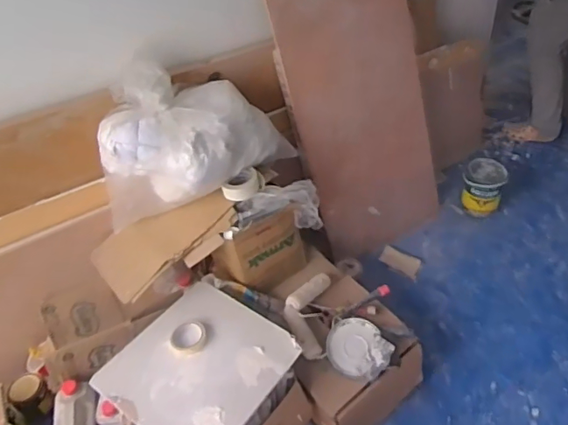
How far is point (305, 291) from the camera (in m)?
1.60
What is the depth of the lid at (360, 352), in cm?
149.0
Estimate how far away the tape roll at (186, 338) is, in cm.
139.2
